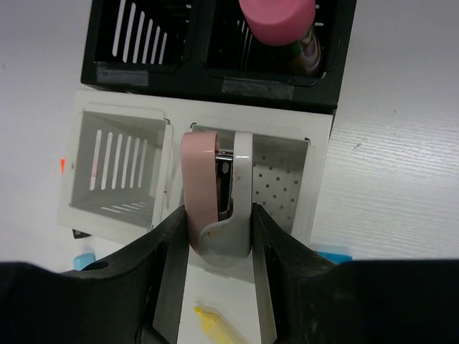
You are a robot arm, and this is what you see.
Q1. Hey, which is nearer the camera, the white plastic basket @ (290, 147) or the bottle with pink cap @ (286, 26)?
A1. the bottle with pink cap

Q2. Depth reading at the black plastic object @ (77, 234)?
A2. approximately 0.360 meters

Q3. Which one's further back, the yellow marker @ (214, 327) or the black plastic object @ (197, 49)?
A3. the yellow marker

